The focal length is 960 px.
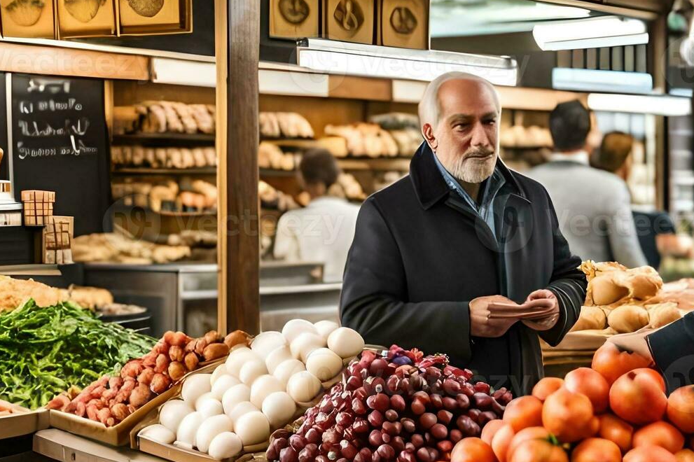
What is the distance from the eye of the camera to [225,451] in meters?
2.17

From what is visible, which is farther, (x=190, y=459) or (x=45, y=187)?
(x=45, y=187)

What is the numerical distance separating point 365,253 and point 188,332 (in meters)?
2.73

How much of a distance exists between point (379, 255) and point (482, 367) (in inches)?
17.5

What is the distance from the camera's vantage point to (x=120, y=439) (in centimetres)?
250

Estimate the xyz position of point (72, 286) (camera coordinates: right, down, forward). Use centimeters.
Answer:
(-134, 27, 469)

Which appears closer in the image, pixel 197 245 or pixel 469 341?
pixel 469 341

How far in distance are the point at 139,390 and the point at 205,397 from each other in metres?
0.30

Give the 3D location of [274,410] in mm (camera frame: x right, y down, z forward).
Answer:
(-172, 426, 2267)

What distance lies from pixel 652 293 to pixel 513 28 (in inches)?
140

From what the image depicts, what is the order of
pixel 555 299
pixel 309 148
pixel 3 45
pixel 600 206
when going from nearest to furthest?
1. pixel 555 299
2. pixel 3 45
3. pixel 600 206
4. pixel 309 148

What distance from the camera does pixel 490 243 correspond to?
110 inches

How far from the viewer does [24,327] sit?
3553mm

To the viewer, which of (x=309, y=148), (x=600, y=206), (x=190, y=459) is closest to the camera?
(x=190, y=459)

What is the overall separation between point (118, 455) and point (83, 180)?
2.53 m

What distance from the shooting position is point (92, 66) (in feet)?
15.9

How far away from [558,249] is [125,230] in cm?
285

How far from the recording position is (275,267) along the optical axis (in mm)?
6160

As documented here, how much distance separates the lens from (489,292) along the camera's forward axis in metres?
2.80

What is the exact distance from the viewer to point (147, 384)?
2.68 metres

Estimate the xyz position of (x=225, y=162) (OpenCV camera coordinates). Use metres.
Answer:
(-0.62, -0.35, 4.91)

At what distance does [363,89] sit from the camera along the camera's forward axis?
279 inches

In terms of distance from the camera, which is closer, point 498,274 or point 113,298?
point 498,274
